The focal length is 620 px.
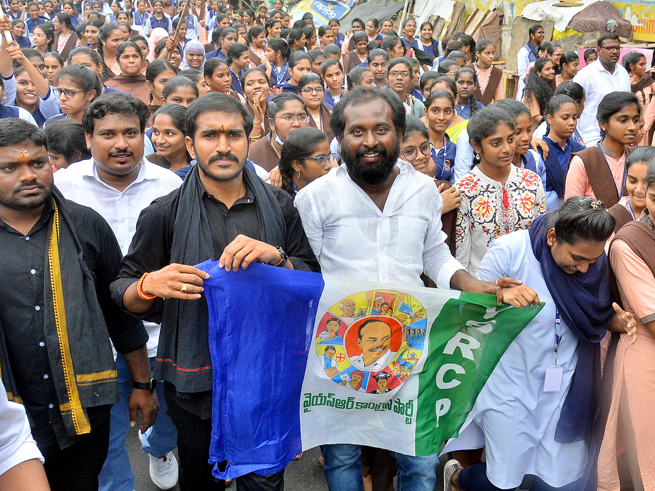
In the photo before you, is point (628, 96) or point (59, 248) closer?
point (59, 248)

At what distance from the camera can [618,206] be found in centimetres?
361

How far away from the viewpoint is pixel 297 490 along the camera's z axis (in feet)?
11.6

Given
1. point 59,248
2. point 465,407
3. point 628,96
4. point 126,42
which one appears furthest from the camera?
point 126,42

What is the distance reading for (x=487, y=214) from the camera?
3666 mm

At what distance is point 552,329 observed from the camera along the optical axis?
2.93 m

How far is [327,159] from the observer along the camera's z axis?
3.81 metres

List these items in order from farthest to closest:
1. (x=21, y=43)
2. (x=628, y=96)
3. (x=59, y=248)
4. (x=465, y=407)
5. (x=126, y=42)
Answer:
(x=21, y=43) > (x=126, y=42) > (x=628, y=96) > (x=465, y=407) > (x=59, y=248)

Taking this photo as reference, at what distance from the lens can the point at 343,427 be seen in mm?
2822

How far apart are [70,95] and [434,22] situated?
13380 millimetres

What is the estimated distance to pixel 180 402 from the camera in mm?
2543

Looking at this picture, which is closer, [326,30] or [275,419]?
[275,419]

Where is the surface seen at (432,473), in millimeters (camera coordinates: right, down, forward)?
(485, 1051, 2867)

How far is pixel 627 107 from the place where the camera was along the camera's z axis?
448cm

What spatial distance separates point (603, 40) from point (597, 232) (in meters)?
6.92

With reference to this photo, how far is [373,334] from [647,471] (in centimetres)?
147

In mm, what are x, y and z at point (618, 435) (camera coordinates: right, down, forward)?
(1403, 916, 3000)

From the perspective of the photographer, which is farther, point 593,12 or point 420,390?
point 593,12

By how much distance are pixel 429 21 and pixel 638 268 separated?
15119mm

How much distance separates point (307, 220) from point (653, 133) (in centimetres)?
611

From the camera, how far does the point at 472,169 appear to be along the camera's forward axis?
3873mm

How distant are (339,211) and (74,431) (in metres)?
1.41

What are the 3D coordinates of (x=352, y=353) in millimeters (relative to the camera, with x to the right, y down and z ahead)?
(113, 481, 2760)
